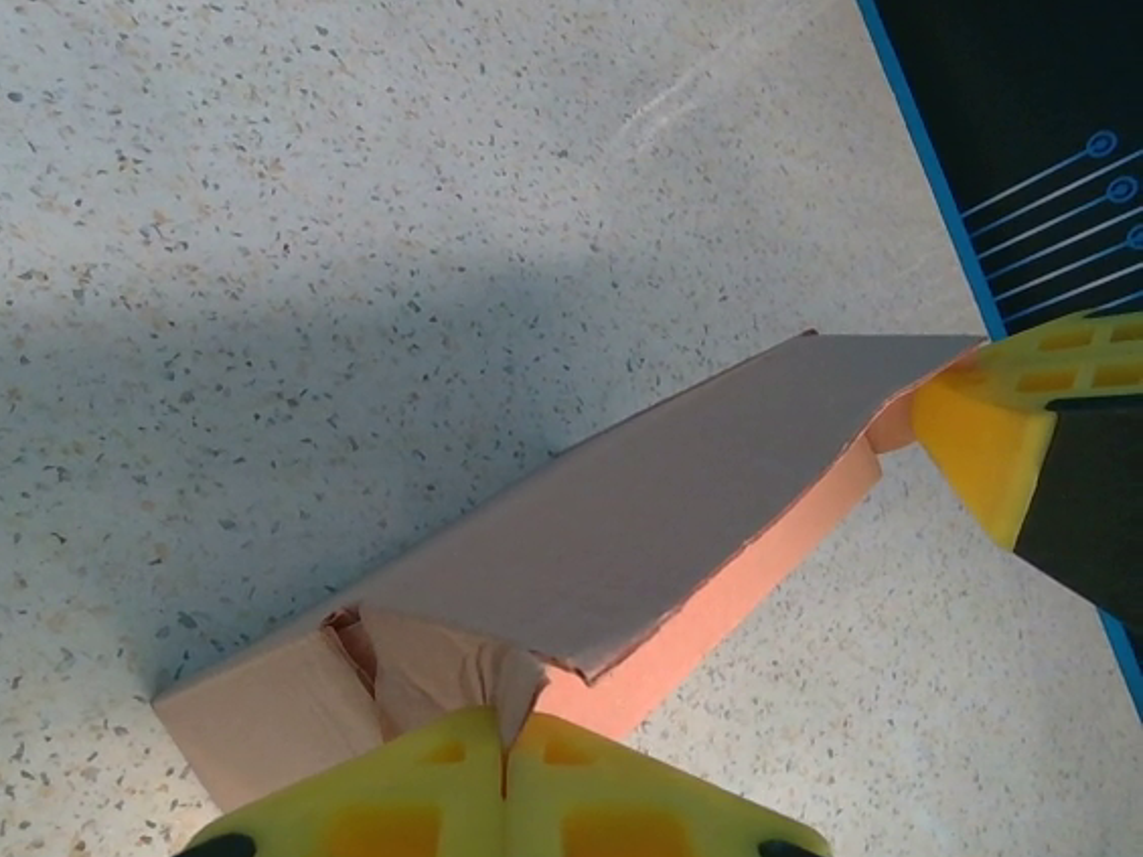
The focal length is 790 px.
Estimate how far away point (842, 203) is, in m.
0.484
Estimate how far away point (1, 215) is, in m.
0.192
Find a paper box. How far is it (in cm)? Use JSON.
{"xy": [572, 598], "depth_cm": 9.9}
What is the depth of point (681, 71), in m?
0.416
